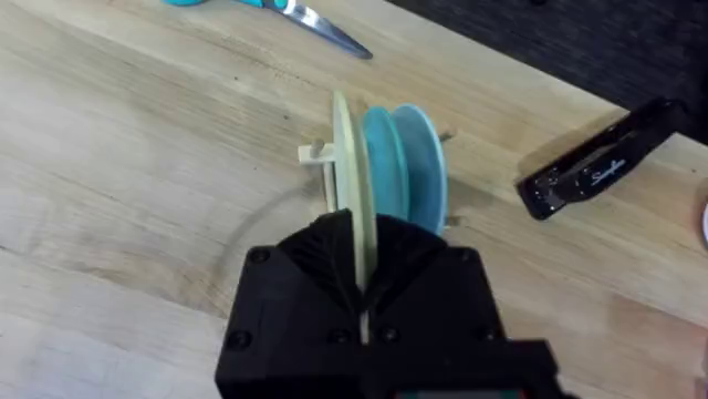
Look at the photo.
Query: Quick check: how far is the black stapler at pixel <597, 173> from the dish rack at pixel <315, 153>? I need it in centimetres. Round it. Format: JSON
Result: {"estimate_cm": 23}
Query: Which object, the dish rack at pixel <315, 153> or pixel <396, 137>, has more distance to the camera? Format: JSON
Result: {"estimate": "dish rack at pixel <315, 153>"}
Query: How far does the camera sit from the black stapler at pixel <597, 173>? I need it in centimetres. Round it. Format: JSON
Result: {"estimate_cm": 33}
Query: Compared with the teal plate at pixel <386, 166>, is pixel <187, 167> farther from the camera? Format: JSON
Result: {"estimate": true}
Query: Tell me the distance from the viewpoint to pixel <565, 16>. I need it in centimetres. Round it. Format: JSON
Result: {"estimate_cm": 140}
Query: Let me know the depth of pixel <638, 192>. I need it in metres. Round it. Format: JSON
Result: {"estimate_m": 0.41}
